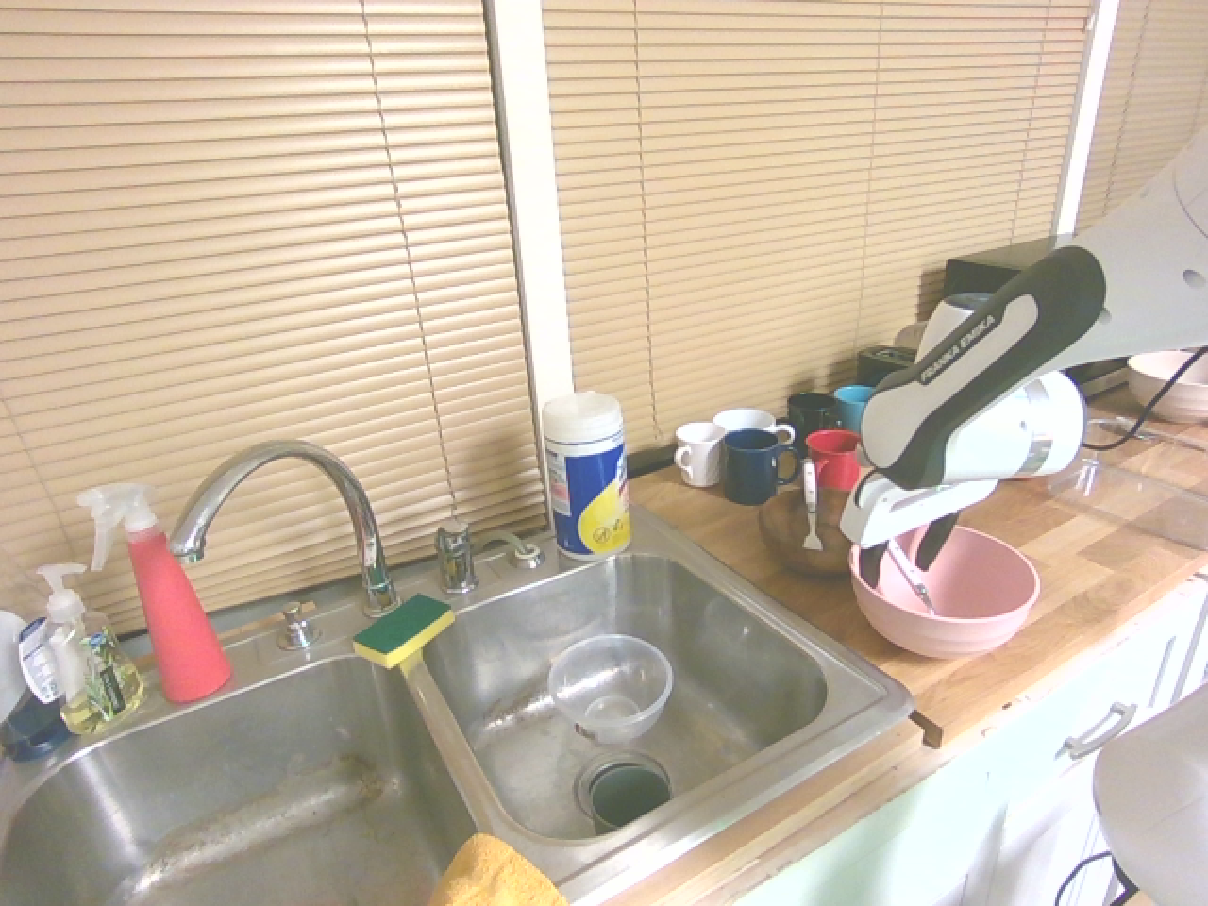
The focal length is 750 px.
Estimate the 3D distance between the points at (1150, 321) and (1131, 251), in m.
0.043
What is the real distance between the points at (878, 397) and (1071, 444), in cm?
15.4
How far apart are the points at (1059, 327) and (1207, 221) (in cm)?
8.8
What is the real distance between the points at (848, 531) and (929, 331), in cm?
21.5
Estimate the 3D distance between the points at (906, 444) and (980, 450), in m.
0.058
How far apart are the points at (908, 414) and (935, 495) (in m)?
0.227
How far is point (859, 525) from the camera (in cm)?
75.4
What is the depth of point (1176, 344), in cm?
45.4
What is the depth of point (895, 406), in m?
0.606
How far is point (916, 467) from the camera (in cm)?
59.8
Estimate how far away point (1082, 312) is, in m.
0.453
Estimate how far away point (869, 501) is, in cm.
73.9
